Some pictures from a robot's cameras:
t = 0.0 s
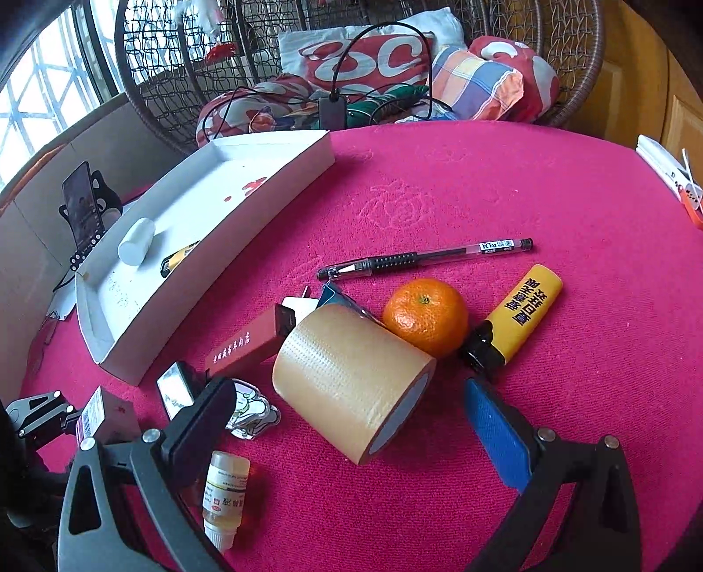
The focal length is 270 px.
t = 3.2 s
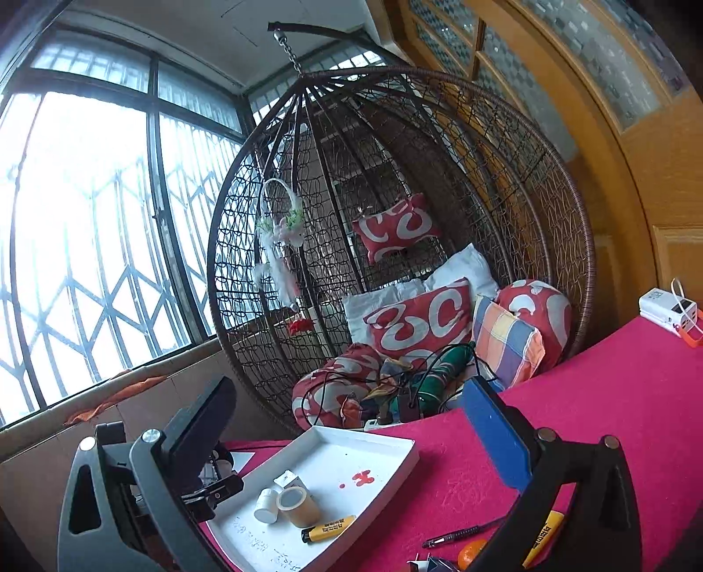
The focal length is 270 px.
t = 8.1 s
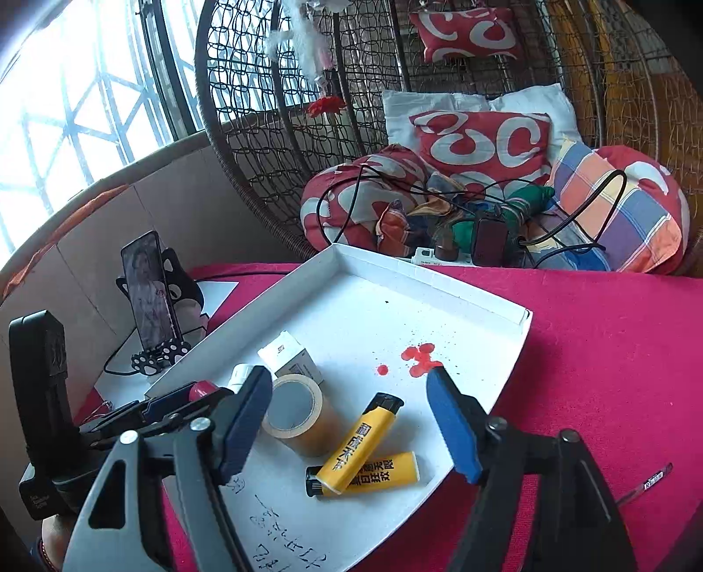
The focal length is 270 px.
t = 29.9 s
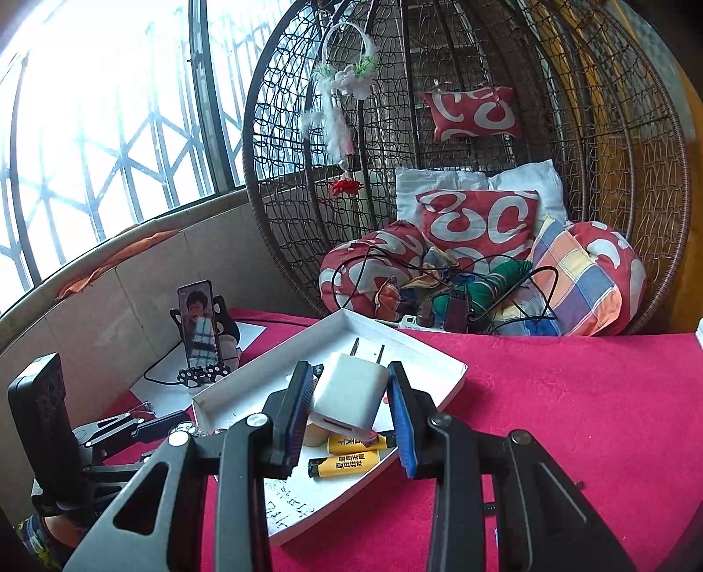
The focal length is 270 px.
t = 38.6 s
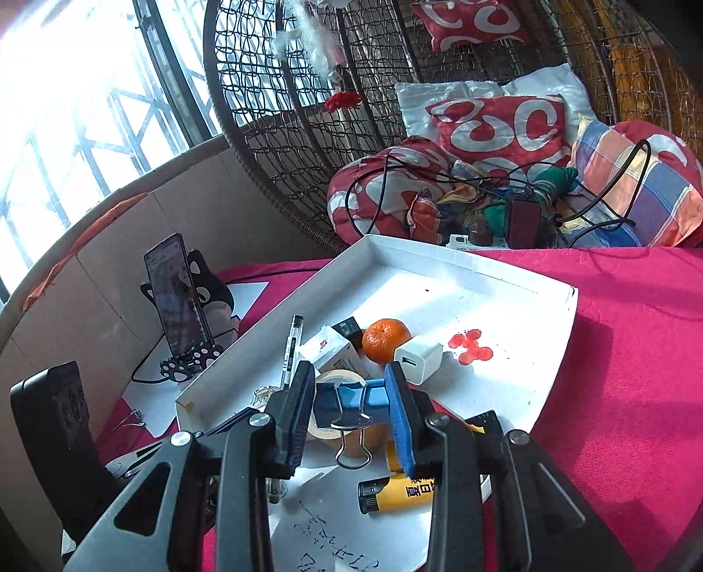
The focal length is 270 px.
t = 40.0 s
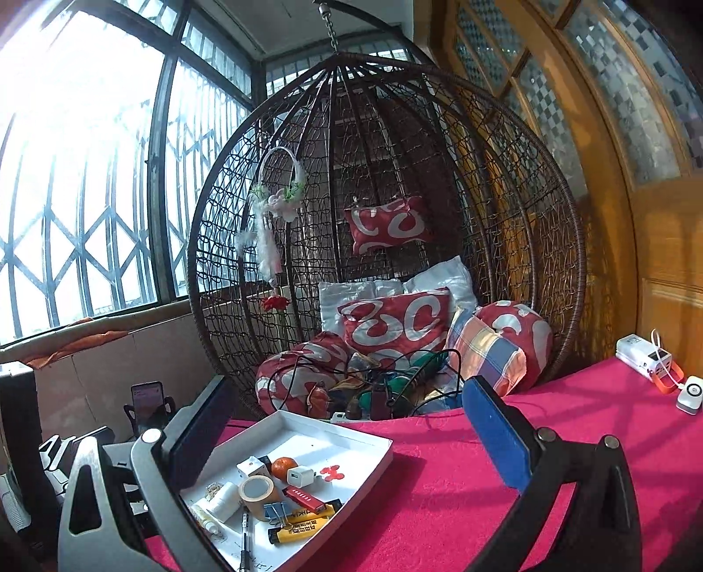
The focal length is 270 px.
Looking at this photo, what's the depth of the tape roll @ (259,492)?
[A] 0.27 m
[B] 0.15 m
A
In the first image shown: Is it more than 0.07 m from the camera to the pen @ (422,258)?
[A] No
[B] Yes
B
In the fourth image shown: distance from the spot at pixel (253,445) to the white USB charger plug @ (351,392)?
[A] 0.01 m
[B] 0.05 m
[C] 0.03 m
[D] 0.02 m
B
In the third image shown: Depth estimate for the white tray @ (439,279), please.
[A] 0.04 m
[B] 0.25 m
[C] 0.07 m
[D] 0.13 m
B
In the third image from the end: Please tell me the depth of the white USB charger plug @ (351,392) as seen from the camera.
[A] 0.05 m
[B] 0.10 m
B
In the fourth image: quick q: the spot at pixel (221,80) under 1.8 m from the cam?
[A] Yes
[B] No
A
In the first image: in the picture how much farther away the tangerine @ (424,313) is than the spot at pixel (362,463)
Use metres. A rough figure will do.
0.03 m
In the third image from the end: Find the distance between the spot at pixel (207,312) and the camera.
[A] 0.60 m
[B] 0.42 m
B
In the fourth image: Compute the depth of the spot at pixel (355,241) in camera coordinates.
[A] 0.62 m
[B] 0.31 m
A
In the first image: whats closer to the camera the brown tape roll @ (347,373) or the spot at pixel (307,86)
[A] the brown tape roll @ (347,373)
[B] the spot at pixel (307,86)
A
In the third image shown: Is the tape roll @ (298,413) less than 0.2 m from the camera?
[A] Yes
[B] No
A
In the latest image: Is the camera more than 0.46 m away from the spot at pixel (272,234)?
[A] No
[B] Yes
B
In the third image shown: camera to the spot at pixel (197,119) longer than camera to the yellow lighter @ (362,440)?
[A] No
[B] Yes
B
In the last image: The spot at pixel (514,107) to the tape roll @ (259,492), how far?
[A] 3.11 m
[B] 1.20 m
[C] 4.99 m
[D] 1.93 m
B
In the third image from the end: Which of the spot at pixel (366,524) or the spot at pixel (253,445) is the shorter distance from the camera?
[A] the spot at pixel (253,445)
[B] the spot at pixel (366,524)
A
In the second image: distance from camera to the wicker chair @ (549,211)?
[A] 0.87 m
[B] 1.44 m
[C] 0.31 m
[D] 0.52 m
D
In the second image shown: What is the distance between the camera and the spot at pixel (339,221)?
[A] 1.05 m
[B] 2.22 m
A
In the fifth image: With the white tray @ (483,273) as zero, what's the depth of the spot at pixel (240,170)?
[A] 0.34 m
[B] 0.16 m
A
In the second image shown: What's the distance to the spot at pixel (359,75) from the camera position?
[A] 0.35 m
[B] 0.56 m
B
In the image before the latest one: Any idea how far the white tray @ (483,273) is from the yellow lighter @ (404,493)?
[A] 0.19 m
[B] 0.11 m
A
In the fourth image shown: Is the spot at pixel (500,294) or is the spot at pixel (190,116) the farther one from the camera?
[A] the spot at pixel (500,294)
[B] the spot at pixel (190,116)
B
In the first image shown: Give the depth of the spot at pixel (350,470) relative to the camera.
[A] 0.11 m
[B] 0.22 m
A
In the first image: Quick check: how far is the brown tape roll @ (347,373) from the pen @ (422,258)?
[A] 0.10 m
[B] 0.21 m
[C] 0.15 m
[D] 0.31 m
A
